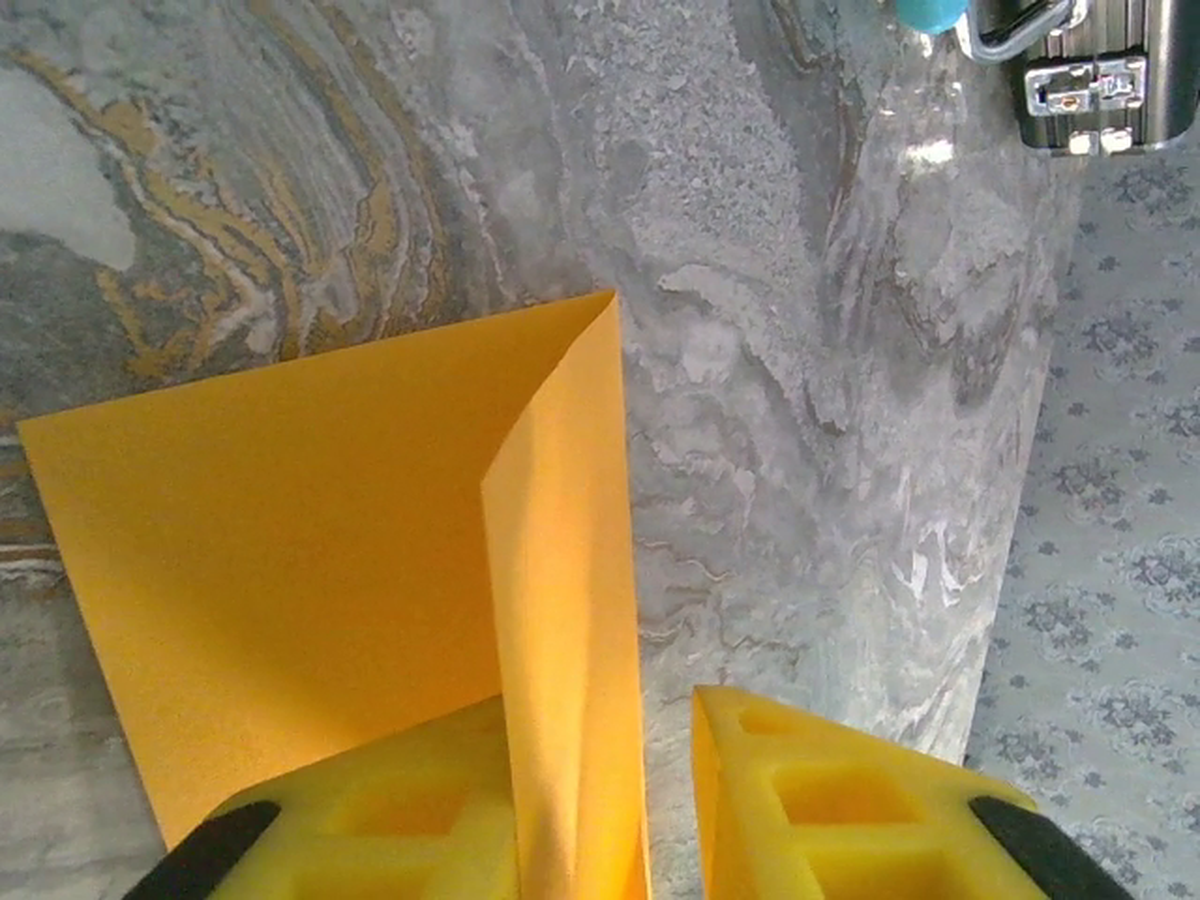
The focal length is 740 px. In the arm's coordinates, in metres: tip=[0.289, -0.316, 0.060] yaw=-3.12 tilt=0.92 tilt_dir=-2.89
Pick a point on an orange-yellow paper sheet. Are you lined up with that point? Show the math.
Orange-yellow paper sheet: pixel (327, 552)
Spot straight below the gripper: (440, 641)
Error right in the picture ~ -0.014 m
Error up in the picture ~ 0.018 m
Picture right, in the arm's axes = (cos(yaw), sin(yaw)) = (cos(-3.12), sin(-3.12)) = (-1.000, -0.022)
Picture up, in the arm's axes = (-sin(yaw), cos(yaw)) = (0.022, -1.000)
Move = error right * picture right + error up * picture up = -0.014 * (-1.000, -0.022) + 0.018 * (0.022, -1.000) = (0.014, -0.018) m
New position = tip + move = (0.289, -0.316) + (0.014, -0.018) = (0.303, -0.334) m
Length of the move = sqrt(0.014**2 + (-0.018)**2) = 0.023 m
Lined up (within 0.02 m)? 0.023 >= 0.02, so no
